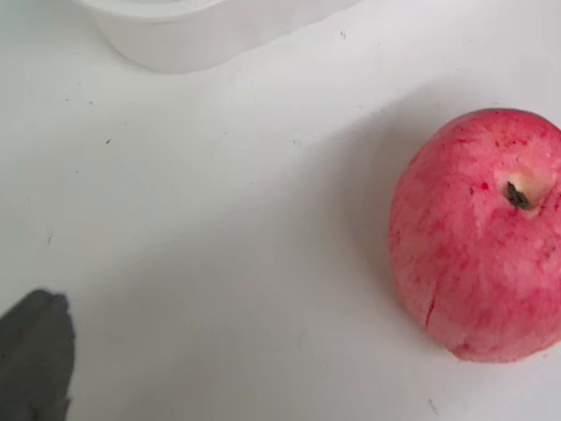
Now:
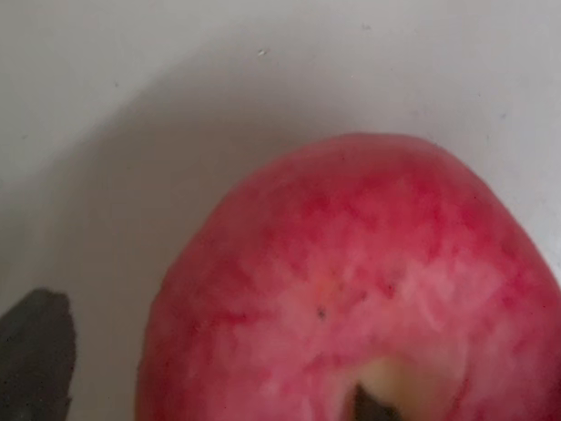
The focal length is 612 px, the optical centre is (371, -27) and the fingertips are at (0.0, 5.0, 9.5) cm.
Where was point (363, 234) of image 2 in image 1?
[514, 122]
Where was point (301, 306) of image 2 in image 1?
[489, 140]
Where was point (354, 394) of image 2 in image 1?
[508, 183]
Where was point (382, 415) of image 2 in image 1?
[518, 194]
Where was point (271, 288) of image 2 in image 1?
[477, 132]
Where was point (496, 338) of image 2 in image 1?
out of view
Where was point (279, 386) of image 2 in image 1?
[480, 166]
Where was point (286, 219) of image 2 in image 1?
[481, 116]
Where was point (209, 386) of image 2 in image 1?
[450, 164]
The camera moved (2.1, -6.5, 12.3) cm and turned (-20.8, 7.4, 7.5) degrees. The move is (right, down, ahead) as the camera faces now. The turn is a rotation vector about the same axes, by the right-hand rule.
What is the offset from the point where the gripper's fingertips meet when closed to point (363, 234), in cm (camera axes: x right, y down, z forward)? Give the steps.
Same point in image 1: (514, 122)
Lens distortion: small
Corrected for the turn = (514, 122) rotated by (20.8, -7.4, -7.5) degrees = (434, -118)
Parallax in y = -118 − 234 = -352 px
Pixels from centre = -118 − (-27) = -91 px
Depth = (focal length × move down − pixels from centre × move ahead) ÷ parallax = (612 × (-6.5) − (-91) × 12.3) ÷ (-352) = (-3978 − (-1119.3)) ÷ (-352) = -2858.7 ÷ (-352) = 8.1 cm
Right of the camera ≈ -0.1 cm
Down from the camera ≈ 3.2 cm
Offset = (right, down, depth) − fingertips = (-0.1, 3.2, 8.1) − (0.0, 5.0, 9.5) = (-0.1, -1.8, -1.4) cm
Between the fingers? no
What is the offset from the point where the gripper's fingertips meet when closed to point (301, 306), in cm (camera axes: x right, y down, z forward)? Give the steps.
Same point in image 1: (489, 140)
Lens distortion: small
Corrected for the turn = (489, 140) rotated by (20.8, -7.4, -7.5) degrees = (411, -98)
Parallax in y = -98 − 306 = -404 px
Pixels from centre = -98 − (-27) = -71 px
Depth = (focal length × move down − pixels from centre × move ahead) ÷ parallax = (612 × (-6.5) − (-71) × 12.3) ÷ (-404) = (-3978 − (-873.3)) ÷ (-404) = -3104.7 ÷ (-404) = 7.7 cm
Right of the camera ≈ -0.9 cm
Down from the camera ≈ 3.9 cm
Offset = (right, down, depth) − fingertips = (-0.9, 3.9, 7.7) − (0.0, 5.0, 9.5) = (-0.9, -1.1, -1.8) cm
Between the fingers? no
